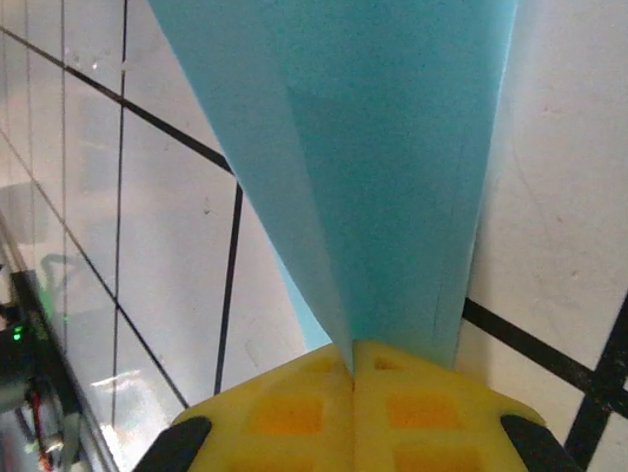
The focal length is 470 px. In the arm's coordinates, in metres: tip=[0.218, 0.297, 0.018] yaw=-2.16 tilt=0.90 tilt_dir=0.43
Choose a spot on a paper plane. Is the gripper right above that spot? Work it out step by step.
Paper plane: pixel (365, 107)
Going straight down, the gripper lands at: (380, 355)
Gap right in the image ~ 0.000 m
Gap up in the image ~ 0.052 m
Image right, in the arm's axes = (cos(yaw), sin(yaw)) = (cos(-2.16), sin(-2.16)) = (-0.556, -0.831)
Image up, in the arm's axes = (-sin(yaw), cos(yaw)) = (0.831, -0.556)
Move = gap right * image right + gap up * image up = 0.000 * (-0.556, -0.831) + 0.052 * (0.831, -0.556) = (0.043, -0.029) m
Goal = tip + move = (0.218, 0.297) + (0.043, -0.029) = (0.261, 0.268) m
Distance to move = sqrt(0.043**2 + (-0.029)**2) = 0.052 m
Lined up (within 0.02 m)? 0.052 >= 0.02, so no
